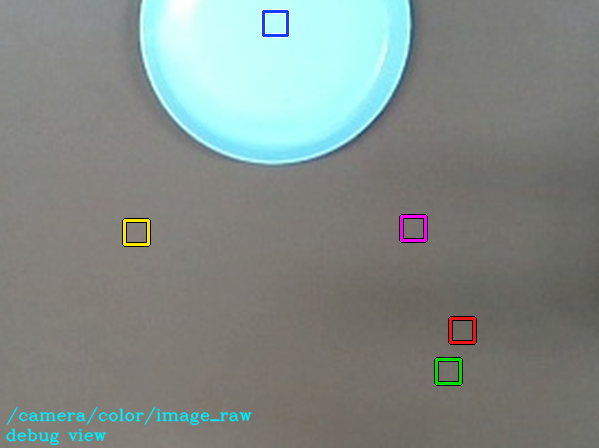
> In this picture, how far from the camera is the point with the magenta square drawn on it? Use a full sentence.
The camera sees the point with the magenta square drawn on it at a depth of 63.9 cm.
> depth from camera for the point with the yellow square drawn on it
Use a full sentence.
In this image, the depth of the point with the yellow square drawn on it is roughly 63.2 cm.
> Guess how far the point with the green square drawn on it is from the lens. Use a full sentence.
The point with the green square drawn on it lies at roughly 66.0 cm from the camera.
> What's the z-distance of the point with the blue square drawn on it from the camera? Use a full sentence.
From the look of it, the point with the blue square drawn on it is 60.1 cm from the camera.
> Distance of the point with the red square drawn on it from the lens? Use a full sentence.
The point with the red square drawn on it has a depth from the camera of 65.5 cm.
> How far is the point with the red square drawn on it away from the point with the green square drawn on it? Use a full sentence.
The distance separating the point with the red square drawn on it and the point with the green square drawn on it is roughly 3.3 cm.
